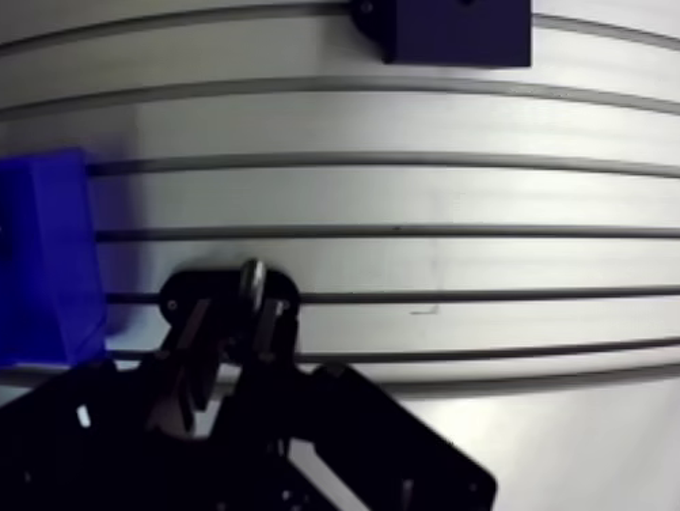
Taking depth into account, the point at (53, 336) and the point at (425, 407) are 12 inches apart.
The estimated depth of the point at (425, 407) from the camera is 16 inches.
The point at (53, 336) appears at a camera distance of 14 inches.
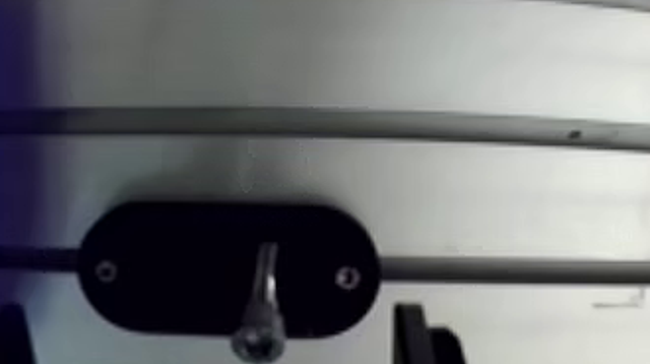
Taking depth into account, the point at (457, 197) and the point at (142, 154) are 4 inches apart.
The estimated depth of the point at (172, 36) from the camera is 10 inches.
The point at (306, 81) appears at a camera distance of 10 inches.
